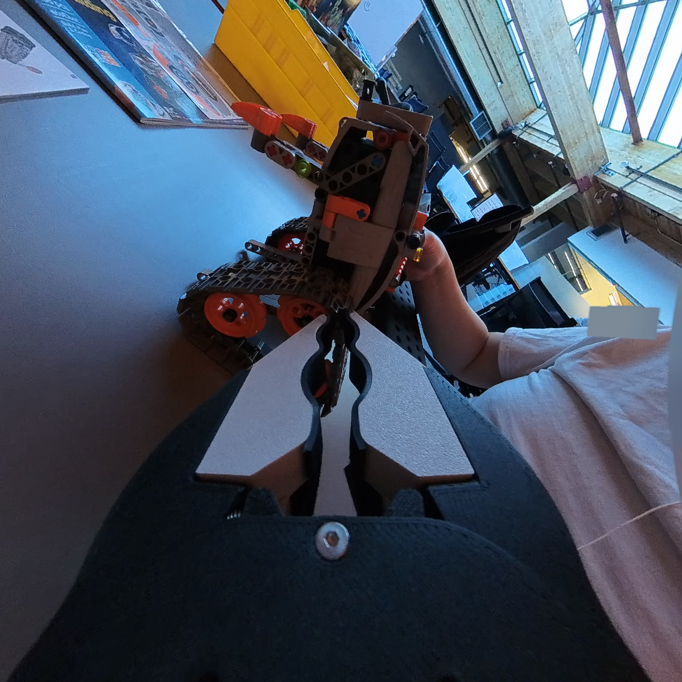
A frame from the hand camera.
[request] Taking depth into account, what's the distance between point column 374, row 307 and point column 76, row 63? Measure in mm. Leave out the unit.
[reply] 335
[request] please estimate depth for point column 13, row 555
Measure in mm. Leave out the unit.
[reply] 90
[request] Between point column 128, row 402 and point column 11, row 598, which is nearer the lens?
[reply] point column 11, row 598
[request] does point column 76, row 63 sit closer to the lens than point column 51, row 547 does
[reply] No.
